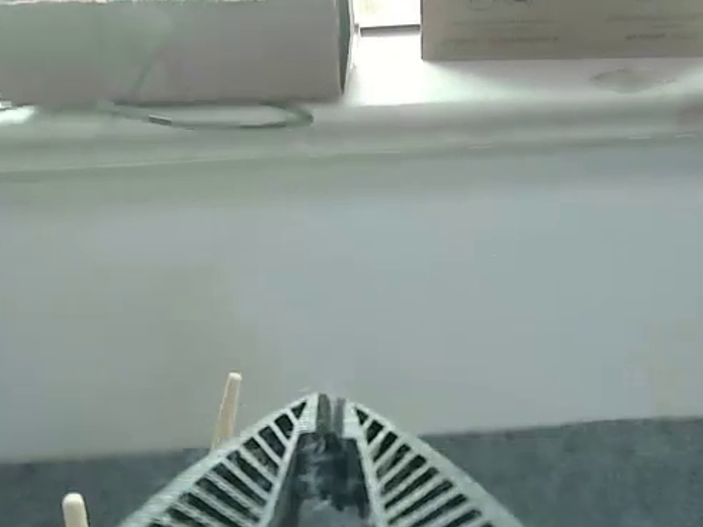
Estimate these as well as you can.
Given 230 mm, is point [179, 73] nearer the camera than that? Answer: no
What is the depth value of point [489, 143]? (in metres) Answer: 0.353 m
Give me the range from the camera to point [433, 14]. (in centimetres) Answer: 39.3 cm
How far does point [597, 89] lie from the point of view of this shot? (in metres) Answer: 0.342 m
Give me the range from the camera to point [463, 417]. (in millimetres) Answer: 485 mm
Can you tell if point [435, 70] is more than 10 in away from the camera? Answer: yes
